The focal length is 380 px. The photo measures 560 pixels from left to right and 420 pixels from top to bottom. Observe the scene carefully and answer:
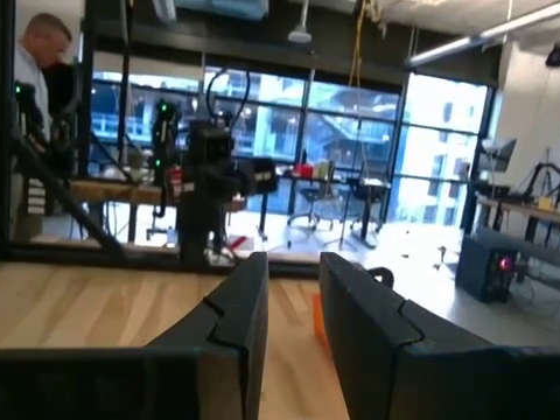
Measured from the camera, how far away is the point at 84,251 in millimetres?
741

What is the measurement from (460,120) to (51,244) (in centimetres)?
505.6

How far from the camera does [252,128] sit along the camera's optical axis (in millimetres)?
4523

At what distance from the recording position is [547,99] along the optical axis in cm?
425.7

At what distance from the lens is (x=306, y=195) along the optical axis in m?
4.507

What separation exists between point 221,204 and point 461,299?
325.2 cm

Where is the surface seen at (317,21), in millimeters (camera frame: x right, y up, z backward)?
(442, 2206, -4438)

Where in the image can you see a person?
[27,68]

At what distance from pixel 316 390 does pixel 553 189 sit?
387.0 centimetres

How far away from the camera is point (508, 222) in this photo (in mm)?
3708

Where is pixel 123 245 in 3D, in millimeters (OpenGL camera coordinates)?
(-324, -73, -772)

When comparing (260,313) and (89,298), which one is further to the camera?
(89,298)

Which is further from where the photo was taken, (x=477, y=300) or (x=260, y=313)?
(x=477, y=300)

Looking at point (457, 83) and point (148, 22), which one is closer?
point (148, 22)

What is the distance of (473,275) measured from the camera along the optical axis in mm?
3377

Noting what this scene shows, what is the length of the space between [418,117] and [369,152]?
76.2 cm

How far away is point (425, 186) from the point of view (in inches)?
191.77

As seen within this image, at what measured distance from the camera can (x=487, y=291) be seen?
3.274m
